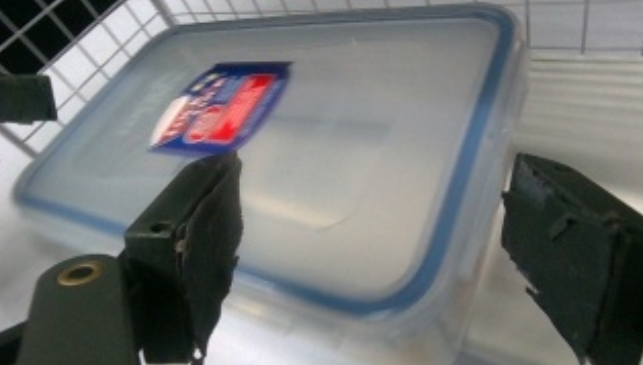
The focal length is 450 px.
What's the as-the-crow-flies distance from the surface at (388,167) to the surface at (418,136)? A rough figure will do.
14 mm
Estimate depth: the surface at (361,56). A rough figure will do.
168 mm
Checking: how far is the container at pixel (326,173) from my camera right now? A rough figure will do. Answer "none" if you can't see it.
137 mm
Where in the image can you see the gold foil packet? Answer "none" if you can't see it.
none
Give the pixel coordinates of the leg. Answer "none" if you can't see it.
none
